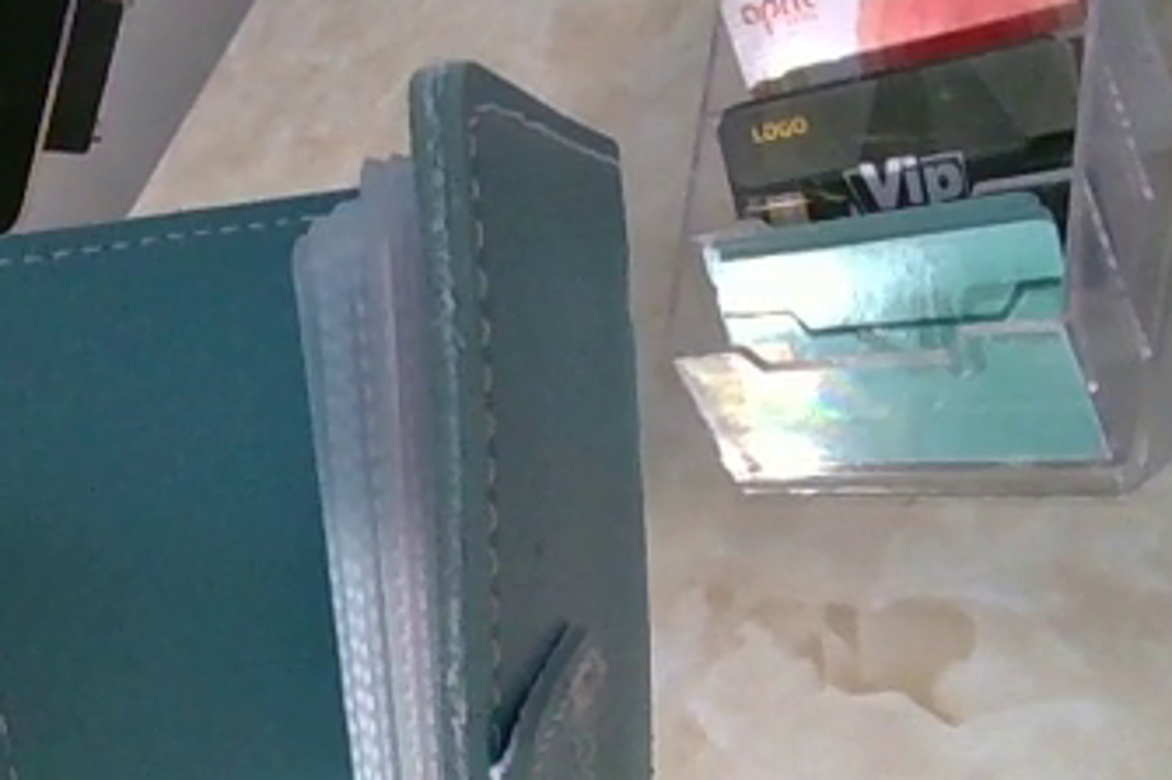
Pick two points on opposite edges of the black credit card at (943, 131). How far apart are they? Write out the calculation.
True size ~ 8.6 cm
Edges: (722, 126), (1071, 134)
Size in the image = sqrt((1071 - 722)**2 + (134 - 126)**2) = 349 px
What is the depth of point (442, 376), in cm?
10.1
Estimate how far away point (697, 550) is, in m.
0.371
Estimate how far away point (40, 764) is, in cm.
13.8
